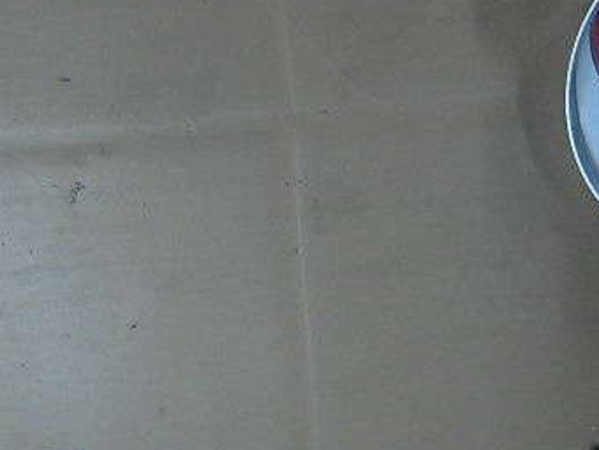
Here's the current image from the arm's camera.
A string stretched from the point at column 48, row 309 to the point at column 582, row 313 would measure 30.0cm.
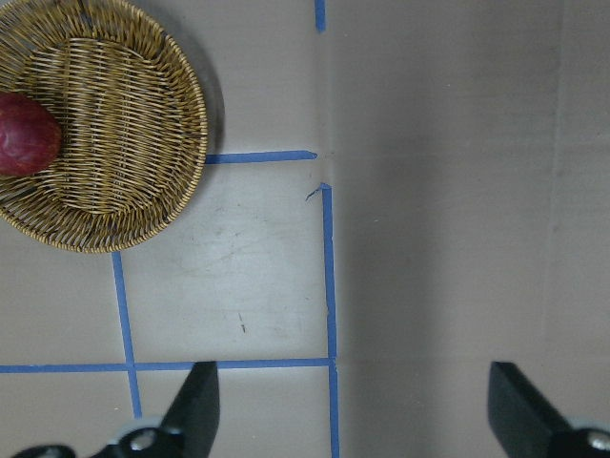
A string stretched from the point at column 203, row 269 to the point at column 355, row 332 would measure 18.5cm.
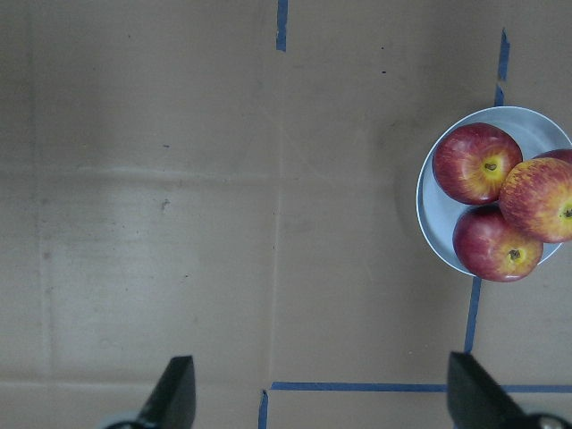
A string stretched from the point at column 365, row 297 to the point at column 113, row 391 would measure 30.4cm.
